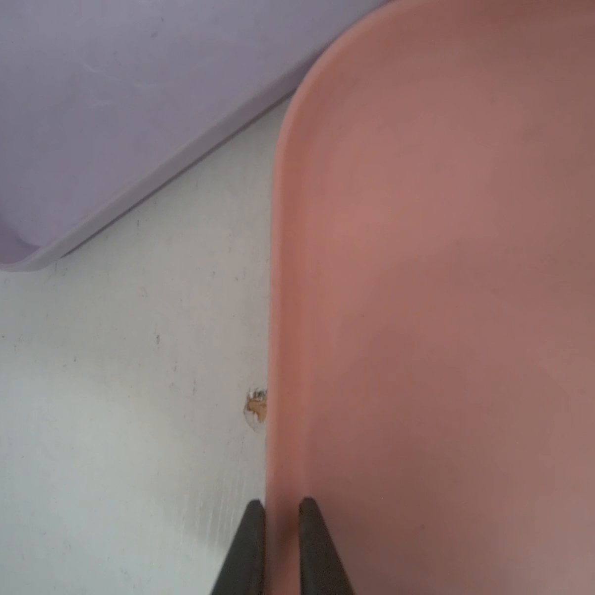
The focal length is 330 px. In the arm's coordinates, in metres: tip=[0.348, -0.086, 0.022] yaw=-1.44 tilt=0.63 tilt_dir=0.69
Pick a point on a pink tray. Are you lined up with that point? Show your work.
Pink tray: at (483, 309)
Going straight down, the gripper lands at: (272, 477)
Gap right in the picture ≈ 0.059 m
Gap up in the picture ≈ 0.050 m
Picture right, in the arm's axes = (cos(yaw), sin(yaw)) = (cos(-1.44), sin(-1.44)) = (0.130, -0.991)
Picture up, in the arm's axes = (-sin(yaw), cos(yaw)) = (0.991, 0.130)
Move = gap right × picture right + gap up × picture up = 0.059 × (0.130, -0.991) + 0.050 × (0.991, 0.130) = (0.057, -0.052) m
Goal = tip + move = (0.348, -0.086) + (0.057, -0.052) = (0.405, -0.138) m
Length of the move = √(0.057² + (-0.052)²) = 0.077 m
Lined up (within 0.02 m)? 0.077 ≥ 0.02, so no
